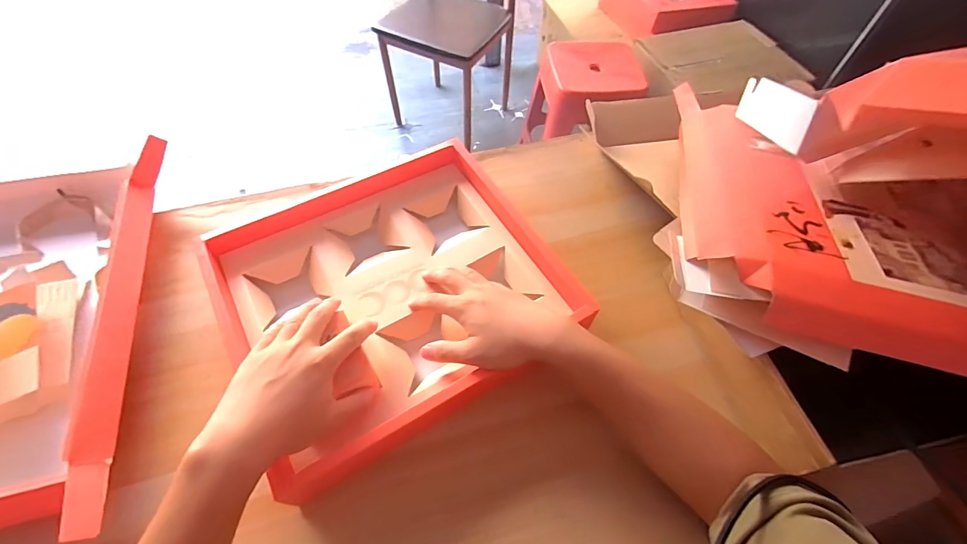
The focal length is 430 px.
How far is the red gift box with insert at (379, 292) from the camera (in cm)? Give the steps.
Edges: (270, 491), (591, 294)
True size ≈ 45.8 cm
Size in pixels = sqrt((591 - 270)^2 + (491 - 294)^2) = 377 px
Depth = focal length * true size / size in pixels = 430 * 45.8 / 377 = 52.2 cm
